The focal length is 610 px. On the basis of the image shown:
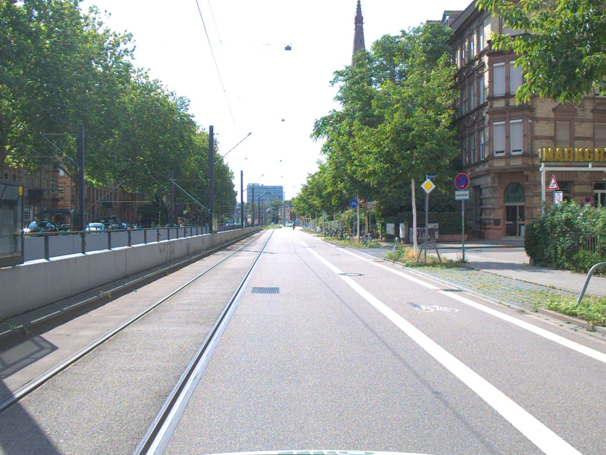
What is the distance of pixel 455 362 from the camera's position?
6948 mm

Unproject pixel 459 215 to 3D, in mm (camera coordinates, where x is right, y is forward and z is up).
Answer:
(10859, 42653, 779)

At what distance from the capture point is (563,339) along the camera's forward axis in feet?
27.6

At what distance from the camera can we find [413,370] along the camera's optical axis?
6.60 m

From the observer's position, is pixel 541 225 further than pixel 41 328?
Yes

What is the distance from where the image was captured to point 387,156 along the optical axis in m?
25.2

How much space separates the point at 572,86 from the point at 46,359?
300 inches

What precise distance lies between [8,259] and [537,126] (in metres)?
38.2

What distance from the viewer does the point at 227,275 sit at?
1810 cm

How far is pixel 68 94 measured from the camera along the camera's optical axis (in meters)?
43.9

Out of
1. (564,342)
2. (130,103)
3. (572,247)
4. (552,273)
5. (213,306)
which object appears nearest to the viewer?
(564,342)

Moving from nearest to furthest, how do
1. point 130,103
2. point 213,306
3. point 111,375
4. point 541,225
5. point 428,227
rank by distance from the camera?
point 111,375 → point 213,306 → point 541,225 → point 428,227 → point 130,103

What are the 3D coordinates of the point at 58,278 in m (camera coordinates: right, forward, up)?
(-4.30, 10.70, -0.85)

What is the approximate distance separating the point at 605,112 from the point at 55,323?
4164 cm

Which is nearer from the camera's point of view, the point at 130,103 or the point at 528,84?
the point at 528,84

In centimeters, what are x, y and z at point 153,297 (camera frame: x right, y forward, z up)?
(-315, 1282, -139)

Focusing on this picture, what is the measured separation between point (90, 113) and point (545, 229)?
3730 cm

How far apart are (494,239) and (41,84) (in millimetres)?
33326

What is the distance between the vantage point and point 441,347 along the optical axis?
7.83 meters

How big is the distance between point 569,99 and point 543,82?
5.02 ft

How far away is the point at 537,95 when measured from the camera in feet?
30.3

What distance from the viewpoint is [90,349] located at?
7.48m

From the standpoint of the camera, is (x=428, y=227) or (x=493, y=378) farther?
(x=428, y=227)
